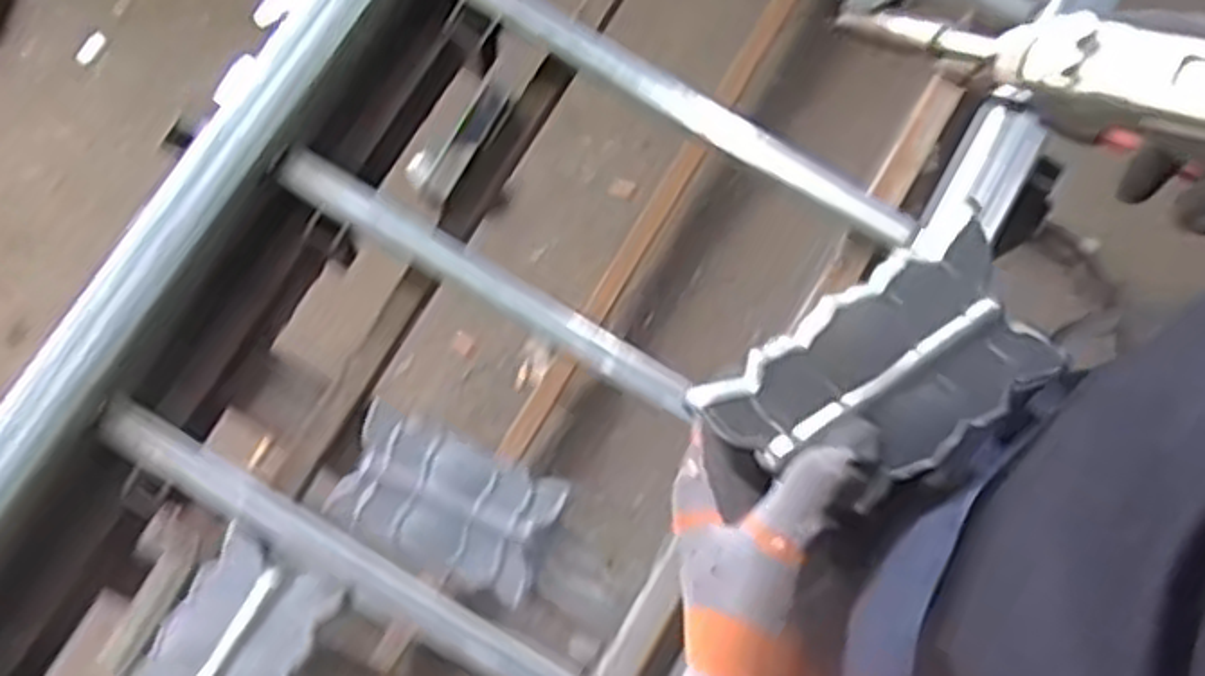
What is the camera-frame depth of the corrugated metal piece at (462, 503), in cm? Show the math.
Opposite edges: (332, 490), (535, 580)
True size across the line of sight ≈ 13.4 cm
Apparent size = √((535 - 332)² + (580 - 490)²) = 222 px
Focal length ≈ 1080 px
Depth = focal length · true size / apparent size = 1080 · 13.4 / 222 = 65.2 cm
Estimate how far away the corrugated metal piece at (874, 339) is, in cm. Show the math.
Opposite edges: (690, 410), (976, 211)
True size across the line of sight ≈ 13.9 cm
Apparent size = √((976 - 690)² + (410 - 211)²) = 348 px
Depth = focal length · true size / apparent size = 1080 · 13.9 / 348 = 43.1 cm
